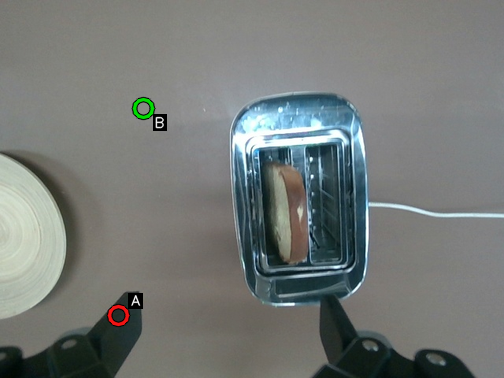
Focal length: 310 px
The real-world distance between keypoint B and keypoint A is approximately 455 millimetres.
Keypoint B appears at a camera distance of 516 millimetres.
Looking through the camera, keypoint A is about 126 millimetres away.
